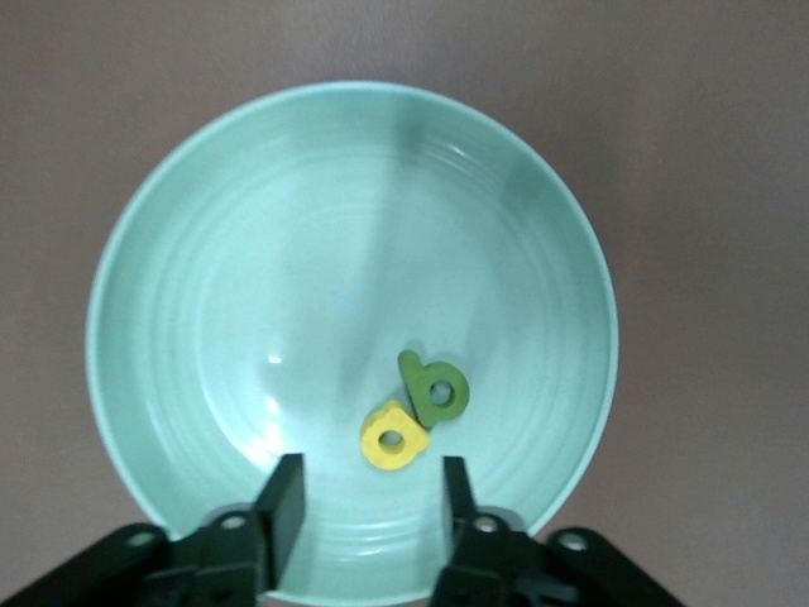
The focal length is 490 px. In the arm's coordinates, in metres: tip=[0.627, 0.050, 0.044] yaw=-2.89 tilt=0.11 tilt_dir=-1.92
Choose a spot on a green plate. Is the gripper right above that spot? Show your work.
Green plate: pixel (190, 253)
Spot straight below the gripper: (374, 447)
Error right in the picture ≈ -0.070 m
Error up in the picture ≈ 0.080 m
Picture right, in the arm's axes = (cos(yaw), sin(yaw)) = (cos(-2.89), sin(-2.89)) = (-0.969, -0.249)
Picture up, in the arm's axes = (-sin(yaw), cos(yaw)) = (0.249, -0.969)
Move = error right · picture right + error up · picture up = -0.070 · (-0.969, -0.249) + 0.080 · (0.249, -0.969) = (0.088, -0.060) m
New position = tip + move = (0.627, 0.050) + (0.088, -0.060) = (0.715, -0.010) m
Distance to move = √(0.088² + (-0.060)²) = 0.107 m
Lined up (within 0.02 m)? 0.107 ≥ 0.02, so no
